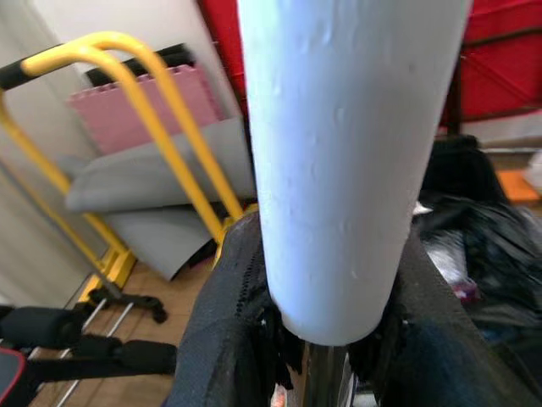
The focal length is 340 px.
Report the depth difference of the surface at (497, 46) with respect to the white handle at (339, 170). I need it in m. 0.785 m
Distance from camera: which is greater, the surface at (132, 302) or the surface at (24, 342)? the surface at (132, 302)
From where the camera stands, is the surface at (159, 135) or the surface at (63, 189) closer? the surface at (159, 135)
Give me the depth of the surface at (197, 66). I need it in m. 1.091 m
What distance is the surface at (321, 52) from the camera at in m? 0.050 m
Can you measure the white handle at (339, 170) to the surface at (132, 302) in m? 1.119 m
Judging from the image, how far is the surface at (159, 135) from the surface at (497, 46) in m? 0.867 m
